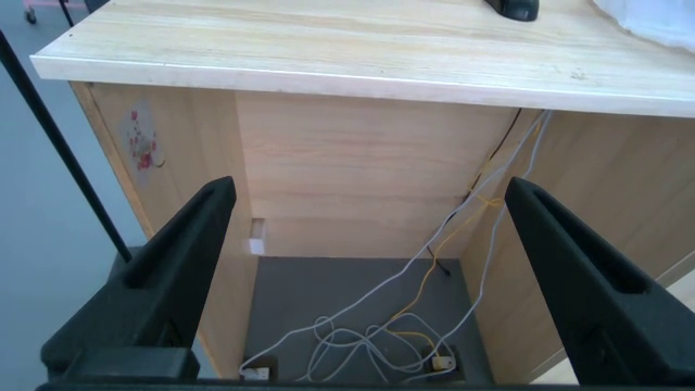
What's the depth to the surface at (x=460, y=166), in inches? The depth is 37.5 inches.
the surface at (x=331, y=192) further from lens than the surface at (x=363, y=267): No
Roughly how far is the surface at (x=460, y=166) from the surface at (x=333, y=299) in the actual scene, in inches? Straight line: 21.7 inches.
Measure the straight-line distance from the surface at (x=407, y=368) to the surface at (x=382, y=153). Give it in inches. Estimated: 24.2 inches.
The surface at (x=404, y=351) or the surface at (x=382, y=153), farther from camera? I'd go with the surface at (x=404, y=351).
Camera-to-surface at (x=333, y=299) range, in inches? Maybe 44.2 inches.
